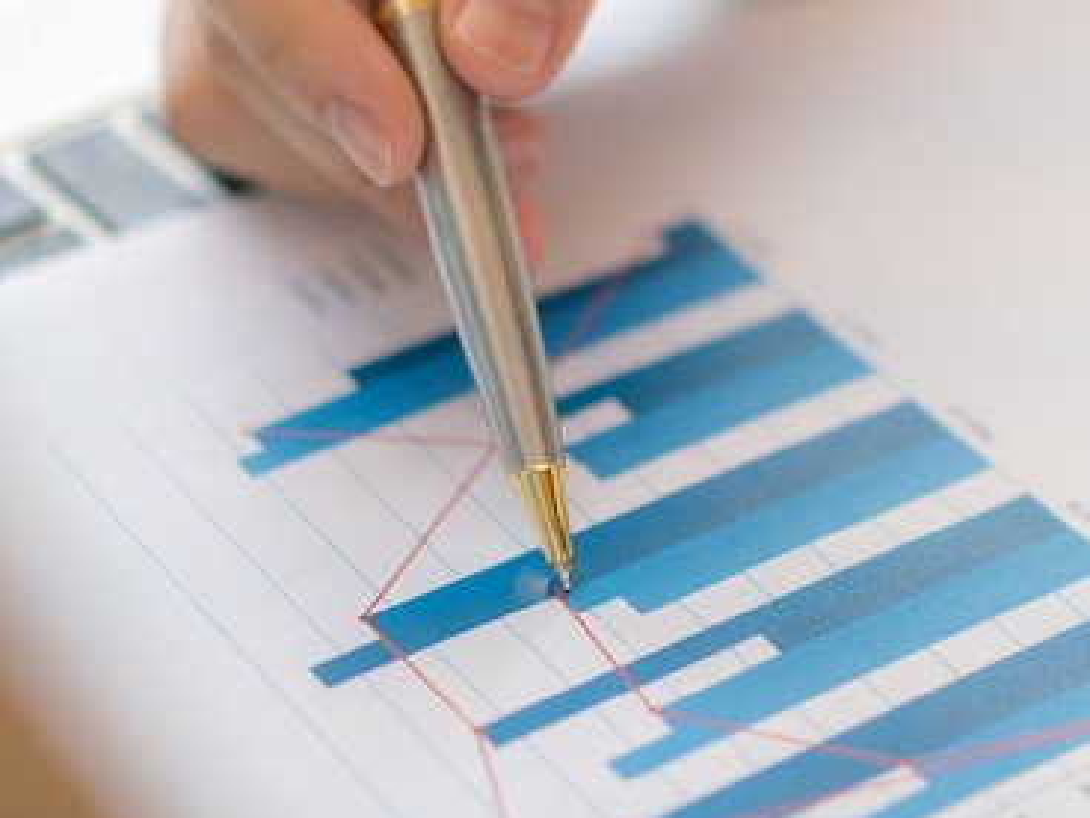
(1) I need to know: is the gold pen tip nearer the camera than the keyboard key at pixel (111, 179) is?
Solution: yes
(2) Along the viewing direction, how far away is pixel (970, 37) in cm? Number only.
Solution: 39.0
(3) Need depth of pixel (241, 718) from the camera. Report lengths in cm. Number only.
Solution: 29.6
